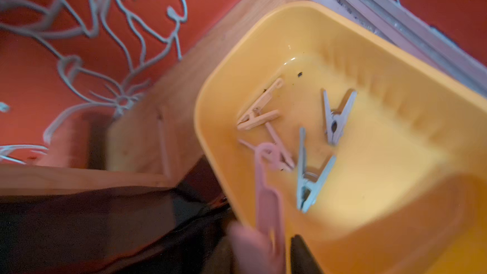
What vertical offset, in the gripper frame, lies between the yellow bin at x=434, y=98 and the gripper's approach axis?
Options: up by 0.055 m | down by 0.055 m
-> up by 0.055 m
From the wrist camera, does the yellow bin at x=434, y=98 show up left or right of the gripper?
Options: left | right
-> right
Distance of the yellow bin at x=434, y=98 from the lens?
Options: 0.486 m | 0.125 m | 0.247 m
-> 0.125 m
